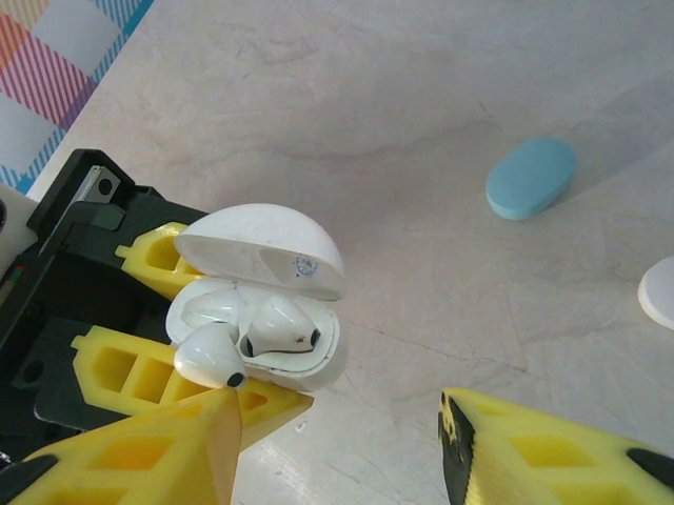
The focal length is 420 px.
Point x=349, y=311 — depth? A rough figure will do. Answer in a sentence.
From where the picture was taken, point x=349, y=311 is about 0.32 metres away.
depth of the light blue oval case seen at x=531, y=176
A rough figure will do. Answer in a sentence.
From the viewpoint of this photo, the light blue oval case seen at x=531, y=176 is 0.27 metres away.
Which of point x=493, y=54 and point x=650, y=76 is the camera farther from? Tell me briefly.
For point x=493, y=54 versus point x=650, y=76, the deeper object is point x=493, y=54.
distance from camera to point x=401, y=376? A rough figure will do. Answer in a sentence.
The estimated depth of point x=401, y=376 from the camera is 0.29 metres.
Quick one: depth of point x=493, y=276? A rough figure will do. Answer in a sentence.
From the viewpoint of this photo, point x=493, y=276 is 0.28 metres away.
